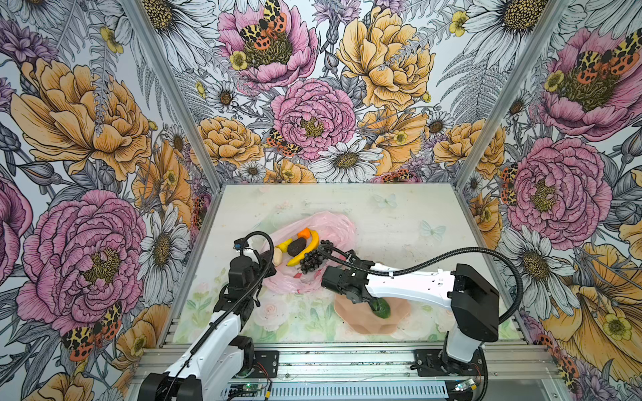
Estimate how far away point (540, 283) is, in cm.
80.8
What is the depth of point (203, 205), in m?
1.154
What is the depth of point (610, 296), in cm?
61.2
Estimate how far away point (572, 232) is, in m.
0.705
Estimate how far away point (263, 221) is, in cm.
110.8
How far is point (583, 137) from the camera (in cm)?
67.1
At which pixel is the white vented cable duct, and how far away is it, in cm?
(276, 390), 71.8 cm
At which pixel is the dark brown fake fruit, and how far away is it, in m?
(295, 247), 0.956 m
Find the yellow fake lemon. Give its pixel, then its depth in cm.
(284, 246), 95.7 cm
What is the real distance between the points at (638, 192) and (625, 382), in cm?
43.4
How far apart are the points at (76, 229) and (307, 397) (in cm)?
71.4
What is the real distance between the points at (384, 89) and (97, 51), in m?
0.834
